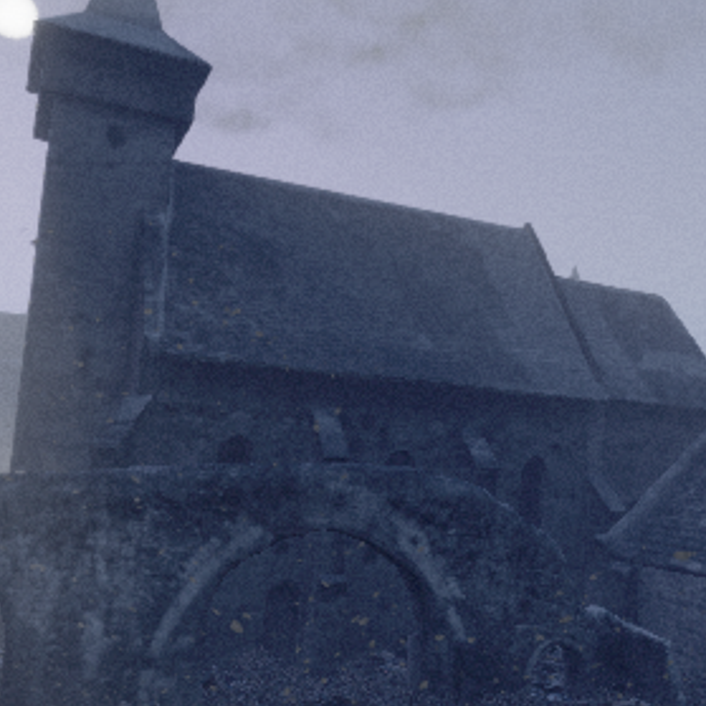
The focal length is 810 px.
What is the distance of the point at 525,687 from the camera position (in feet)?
54.9

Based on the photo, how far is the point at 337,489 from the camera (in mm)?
15979

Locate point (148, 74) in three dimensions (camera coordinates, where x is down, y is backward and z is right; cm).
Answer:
(-742, -2231, -537)

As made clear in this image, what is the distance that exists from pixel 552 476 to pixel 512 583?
670 centimetres

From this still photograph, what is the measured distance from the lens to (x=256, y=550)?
15487 mm

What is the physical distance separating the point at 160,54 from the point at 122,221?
4.59 metres

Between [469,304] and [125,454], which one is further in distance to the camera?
[469,304]

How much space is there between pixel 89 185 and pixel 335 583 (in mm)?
11848

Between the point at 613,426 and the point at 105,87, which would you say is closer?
the point at 105,87

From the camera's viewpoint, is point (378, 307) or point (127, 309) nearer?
point (127, 309)

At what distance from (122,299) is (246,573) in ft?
25.2

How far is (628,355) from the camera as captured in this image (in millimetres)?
26340

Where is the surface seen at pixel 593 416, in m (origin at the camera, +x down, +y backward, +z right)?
(1.92, -23.76, 7.30)

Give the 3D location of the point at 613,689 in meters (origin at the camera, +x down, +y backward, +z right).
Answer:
(7.43, -17.32, 5.80)

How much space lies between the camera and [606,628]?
689 inches

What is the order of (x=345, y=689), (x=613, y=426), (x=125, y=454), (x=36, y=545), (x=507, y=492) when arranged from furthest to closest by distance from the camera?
(x=613, y=426) → (x=507, y=492) → (x=125, y=454) → (x=345, y=689) → (x=36, y=545)

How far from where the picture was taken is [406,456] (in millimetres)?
21715

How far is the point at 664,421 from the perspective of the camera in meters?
25.2

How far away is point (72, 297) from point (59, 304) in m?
0.36

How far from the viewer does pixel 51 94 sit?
21.5 meters

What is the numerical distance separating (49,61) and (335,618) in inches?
610

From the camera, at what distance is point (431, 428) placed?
21711mm

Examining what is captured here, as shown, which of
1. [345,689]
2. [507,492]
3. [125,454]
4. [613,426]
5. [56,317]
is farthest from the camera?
[613,426]
